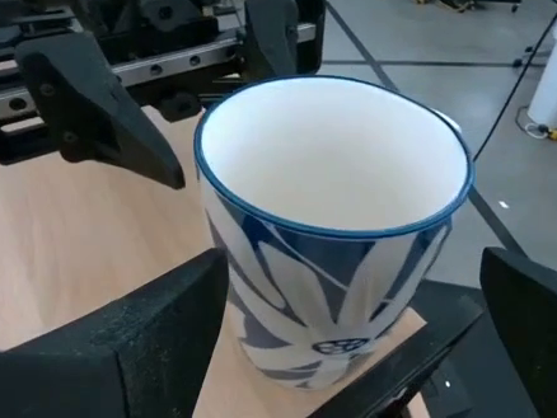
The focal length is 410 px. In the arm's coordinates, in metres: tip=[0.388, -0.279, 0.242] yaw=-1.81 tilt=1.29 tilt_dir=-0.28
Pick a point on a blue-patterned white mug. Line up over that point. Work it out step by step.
Blue-patterned white mug: at (333, 164)
Where the gripper would land: (360, 261)
Offset right in the picture: about -0.007 m
Offset up in the picture: about 0.033 m
Picture right, in the arm's axes = (cos(yaw), sin(yaw)) = (cos(-1.81), sin(-1.81)) = (-0.237, -0.972)
Picture up, in the arm's axes = (-sin(yaw), cos(yaw)) = (0.972, -0.237)
Move = offset right * picture right + offset up * picture up = -0.007 * (-0.237, -0.972) + 0.033 * (0.972, -0.237) = (0.034, -0.001) m
Goal = tip + move = (0.388, -0.279) + (0.034, -0.001) = (0.422, -0.280) m
Distance to move = sqrt(0.034^2 + (-0.001)^2) = 0.034 m
Lined up to begin with (within 0.02 m)? 0.034 >= 0.02, so no
